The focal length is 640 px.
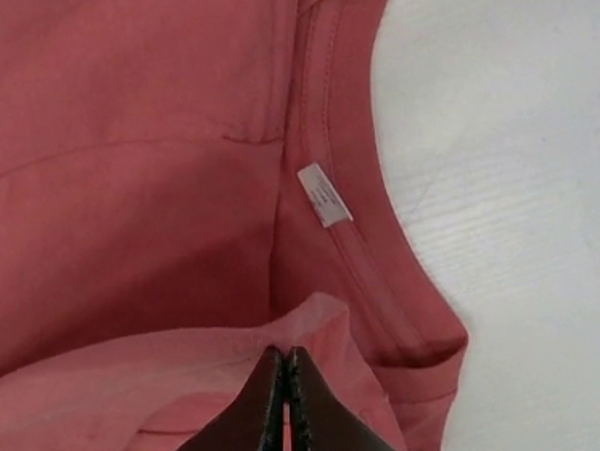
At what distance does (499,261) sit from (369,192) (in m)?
0.065

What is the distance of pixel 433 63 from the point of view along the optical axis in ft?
0.810

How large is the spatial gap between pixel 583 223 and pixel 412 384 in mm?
100

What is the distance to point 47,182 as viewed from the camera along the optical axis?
0.260 meters

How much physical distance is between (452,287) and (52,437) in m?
0.191

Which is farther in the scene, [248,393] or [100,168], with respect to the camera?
[100,168]

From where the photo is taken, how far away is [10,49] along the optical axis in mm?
244

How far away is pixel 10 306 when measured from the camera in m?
0.277

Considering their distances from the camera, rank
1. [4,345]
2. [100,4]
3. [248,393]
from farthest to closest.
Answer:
[4,345], [100,4], [248,393]

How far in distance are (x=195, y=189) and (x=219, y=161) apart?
16 mm

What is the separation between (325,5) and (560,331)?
0.173 m

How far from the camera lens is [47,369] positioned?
0.857 ft

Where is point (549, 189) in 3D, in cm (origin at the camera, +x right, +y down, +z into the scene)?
(10.2, -1.5, 26.2)

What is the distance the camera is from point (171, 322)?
27.7 cm

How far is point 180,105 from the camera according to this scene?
0.820ft

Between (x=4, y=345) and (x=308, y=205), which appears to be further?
(x=4, y=345)

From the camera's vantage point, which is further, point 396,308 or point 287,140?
point 396,308

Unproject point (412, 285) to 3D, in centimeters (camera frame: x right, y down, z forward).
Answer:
(4.8, 2.6, 27.0)

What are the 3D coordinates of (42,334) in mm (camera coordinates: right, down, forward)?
(-116, 49, 280)

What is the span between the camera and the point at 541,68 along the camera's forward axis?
9.75 inches

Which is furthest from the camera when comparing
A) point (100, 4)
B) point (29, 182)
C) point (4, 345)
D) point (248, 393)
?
point (4, 345)

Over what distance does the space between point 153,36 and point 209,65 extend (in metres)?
0.024

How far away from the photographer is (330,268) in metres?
0.267
